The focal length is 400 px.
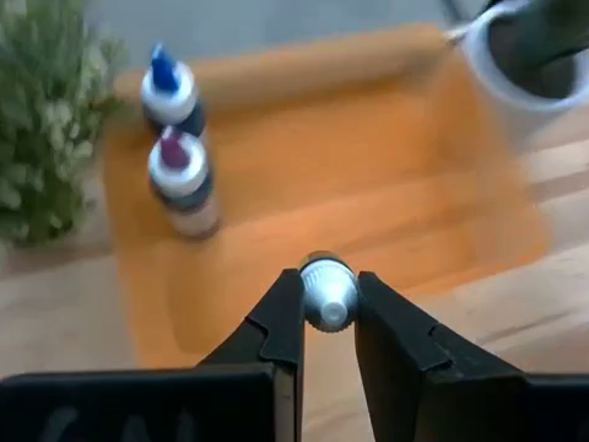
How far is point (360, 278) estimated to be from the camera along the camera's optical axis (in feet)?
0.334

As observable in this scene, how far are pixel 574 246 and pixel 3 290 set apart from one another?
1.392 ft

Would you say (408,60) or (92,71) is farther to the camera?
(408,60)

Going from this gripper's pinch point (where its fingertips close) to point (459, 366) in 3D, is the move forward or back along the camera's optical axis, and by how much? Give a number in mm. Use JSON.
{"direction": "back", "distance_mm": 50}

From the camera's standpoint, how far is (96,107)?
17.4cm

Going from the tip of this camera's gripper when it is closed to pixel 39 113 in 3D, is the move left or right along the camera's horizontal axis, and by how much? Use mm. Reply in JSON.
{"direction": "left", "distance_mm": 106}

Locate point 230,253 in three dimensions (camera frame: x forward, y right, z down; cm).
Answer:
(28.4, -4.6, 2.3)

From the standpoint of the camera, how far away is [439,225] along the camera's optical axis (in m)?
0.309

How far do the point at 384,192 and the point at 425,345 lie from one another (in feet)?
0.836

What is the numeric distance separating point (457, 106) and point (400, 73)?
5.6 cm

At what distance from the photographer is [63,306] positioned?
0.857 feet

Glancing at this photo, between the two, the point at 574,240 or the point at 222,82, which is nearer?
the point at 222,82

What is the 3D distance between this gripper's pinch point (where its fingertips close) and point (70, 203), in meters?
0.119

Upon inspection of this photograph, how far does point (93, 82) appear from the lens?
0.169 metres

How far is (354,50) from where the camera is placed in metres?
0.299

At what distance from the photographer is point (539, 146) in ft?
1.125

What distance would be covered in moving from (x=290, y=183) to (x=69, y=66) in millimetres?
174

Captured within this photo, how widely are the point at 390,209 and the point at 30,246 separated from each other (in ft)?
0.848

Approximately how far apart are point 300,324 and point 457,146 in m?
0.286

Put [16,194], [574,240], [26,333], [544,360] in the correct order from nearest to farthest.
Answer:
[16,194]
[26,333]
[544,360]
[574,240]

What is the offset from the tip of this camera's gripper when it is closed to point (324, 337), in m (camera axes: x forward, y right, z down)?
(0.163, 0.009, 0.060)

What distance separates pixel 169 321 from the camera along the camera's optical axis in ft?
0.871

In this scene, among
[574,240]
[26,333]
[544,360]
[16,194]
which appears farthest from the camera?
[574,240]

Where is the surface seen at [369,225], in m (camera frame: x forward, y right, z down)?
(0.302, 0.058, 0.003)

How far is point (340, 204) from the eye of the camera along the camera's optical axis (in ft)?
0.999

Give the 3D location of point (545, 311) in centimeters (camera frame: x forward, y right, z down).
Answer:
(29.7, 19.2, 6.9)

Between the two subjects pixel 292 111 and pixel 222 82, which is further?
pixel 292 111
